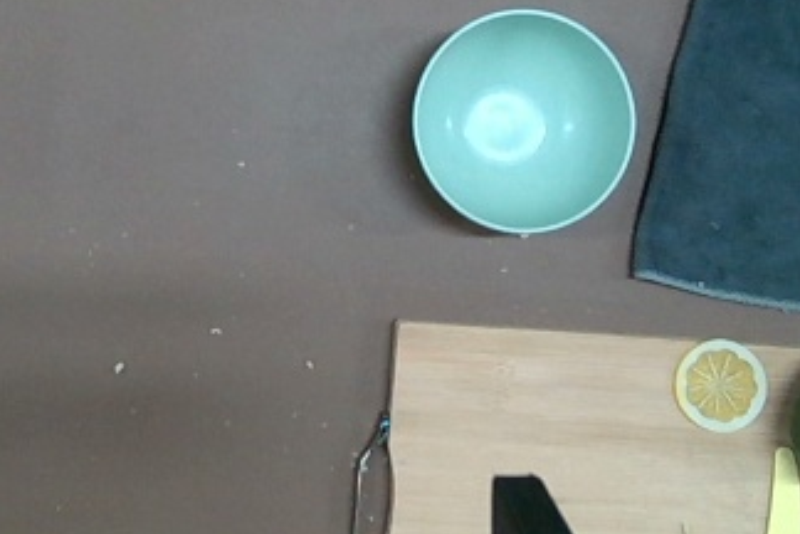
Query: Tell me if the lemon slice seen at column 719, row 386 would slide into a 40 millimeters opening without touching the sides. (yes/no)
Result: No.
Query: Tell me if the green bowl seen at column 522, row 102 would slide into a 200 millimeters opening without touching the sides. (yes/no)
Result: Yes.
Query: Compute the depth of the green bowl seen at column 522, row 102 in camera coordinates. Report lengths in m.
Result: The camera is 0.606 meters from the green bowl seen at column 522, row 102.
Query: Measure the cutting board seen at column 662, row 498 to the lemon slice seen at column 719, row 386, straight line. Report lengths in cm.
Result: roughly 7.9 centimeters
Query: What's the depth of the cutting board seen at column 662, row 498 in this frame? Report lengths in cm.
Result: Roughly 60.2 centimeters.
